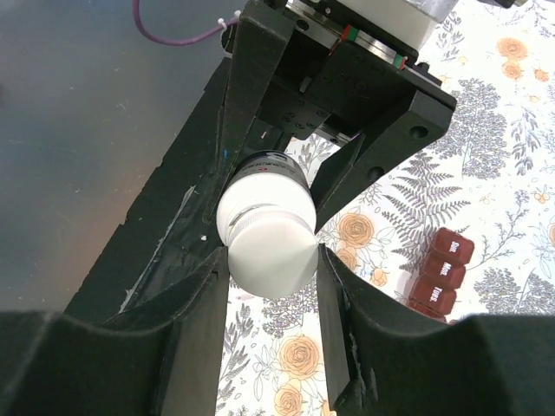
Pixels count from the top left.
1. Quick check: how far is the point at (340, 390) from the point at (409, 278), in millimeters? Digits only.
300
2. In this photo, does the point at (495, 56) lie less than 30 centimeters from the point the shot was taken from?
no
